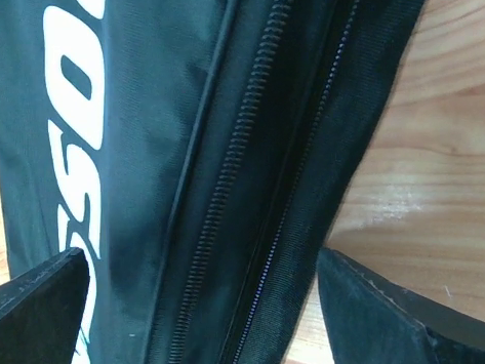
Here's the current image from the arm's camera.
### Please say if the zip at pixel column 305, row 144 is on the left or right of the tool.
right

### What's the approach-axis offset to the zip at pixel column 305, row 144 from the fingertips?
0.020 m

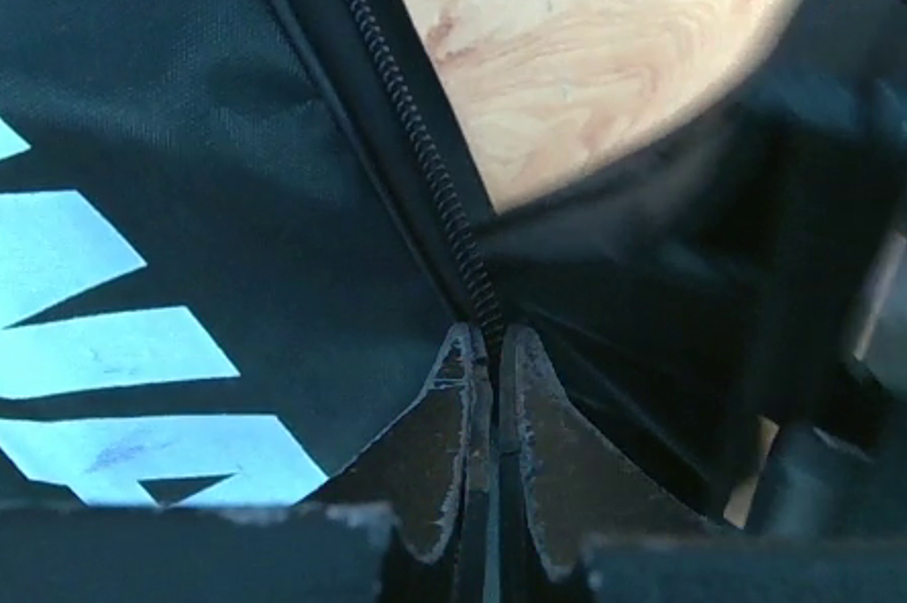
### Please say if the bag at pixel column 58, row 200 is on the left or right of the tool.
left

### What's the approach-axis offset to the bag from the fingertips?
0.028 m

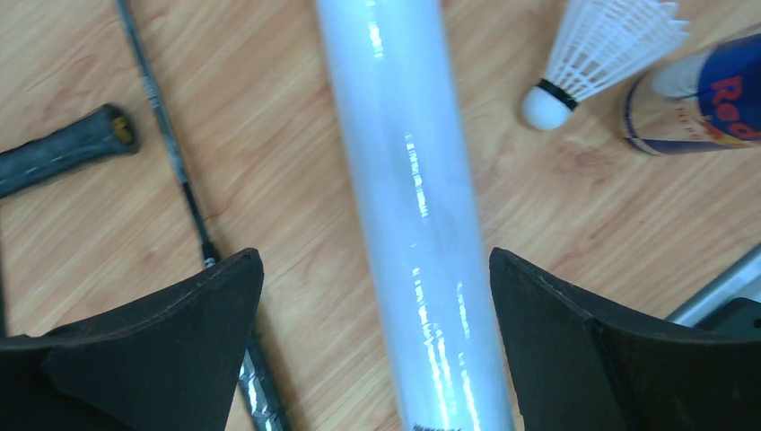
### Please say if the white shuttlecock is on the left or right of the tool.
right

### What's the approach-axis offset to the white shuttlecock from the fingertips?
0.107 m

